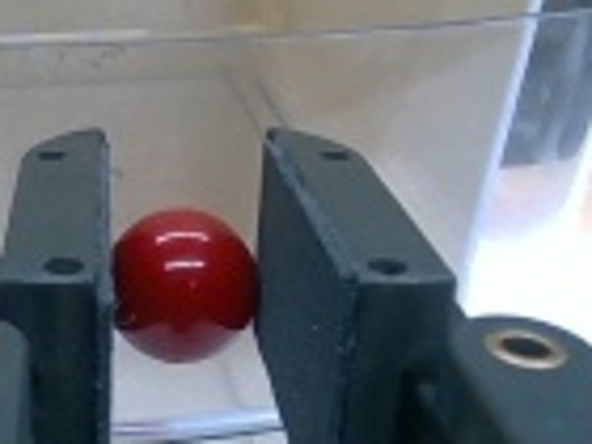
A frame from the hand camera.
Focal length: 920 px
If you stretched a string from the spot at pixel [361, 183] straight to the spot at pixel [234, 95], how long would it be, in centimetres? Best guess: 1.6 cm.
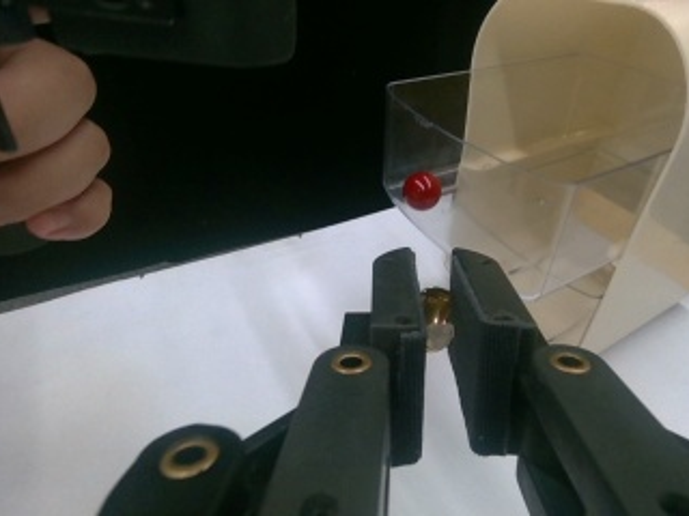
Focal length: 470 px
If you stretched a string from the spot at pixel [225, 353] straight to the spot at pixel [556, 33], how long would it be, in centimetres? Best guess: 28.9 cm.
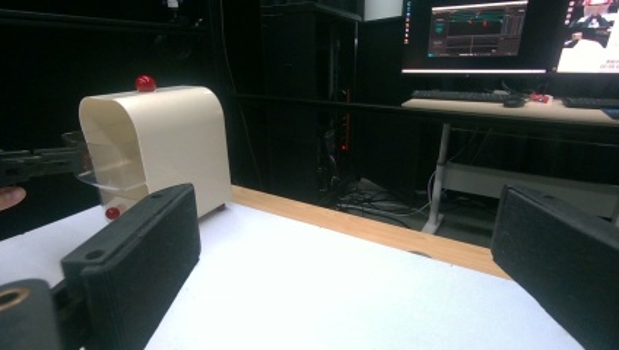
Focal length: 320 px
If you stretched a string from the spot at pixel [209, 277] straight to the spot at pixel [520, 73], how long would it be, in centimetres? Best guess: 157.6 cm.
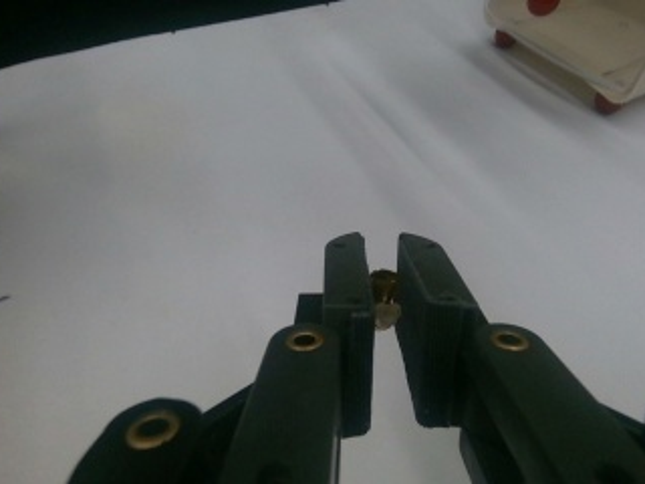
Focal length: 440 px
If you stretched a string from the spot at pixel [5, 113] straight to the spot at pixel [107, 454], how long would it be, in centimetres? Best guess: 29.7 cm.
